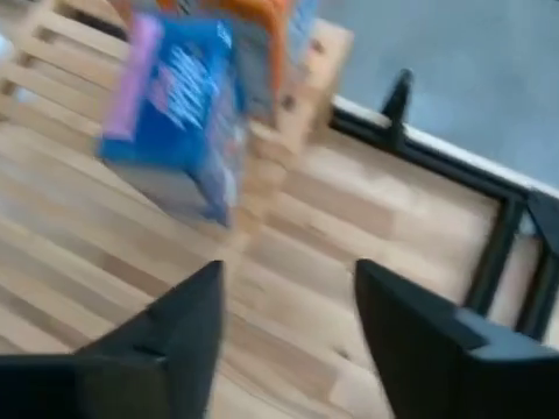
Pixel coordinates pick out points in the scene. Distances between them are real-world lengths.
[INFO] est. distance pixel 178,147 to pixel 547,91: 160.5 cm.
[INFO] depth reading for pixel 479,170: 43.4 cm.
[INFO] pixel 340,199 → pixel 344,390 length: 20.3 cm.
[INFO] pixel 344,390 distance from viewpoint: 39.0 cm.
